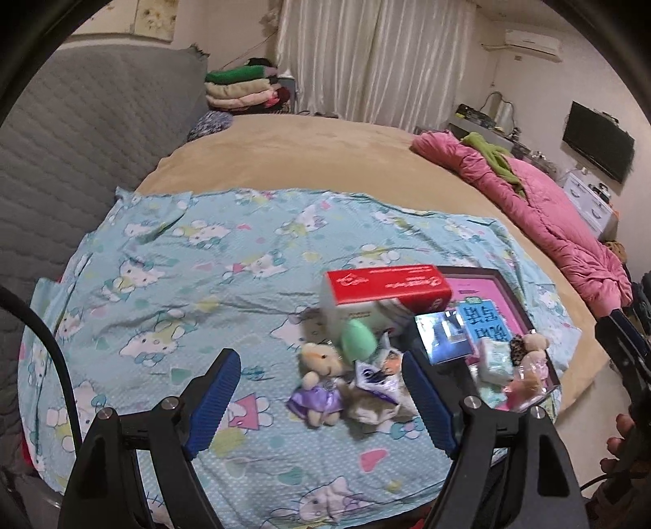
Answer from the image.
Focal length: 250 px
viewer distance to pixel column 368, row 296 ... 30.5 centimeters
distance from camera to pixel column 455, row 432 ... 6.2 centimeters
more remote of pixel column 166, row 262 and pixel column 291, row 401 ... Pixel column 166, row 262
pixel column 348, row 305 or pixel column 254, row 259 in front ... Pixel column 348, row 305
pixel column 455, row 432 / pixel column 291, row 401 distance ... 23.6 centimeters
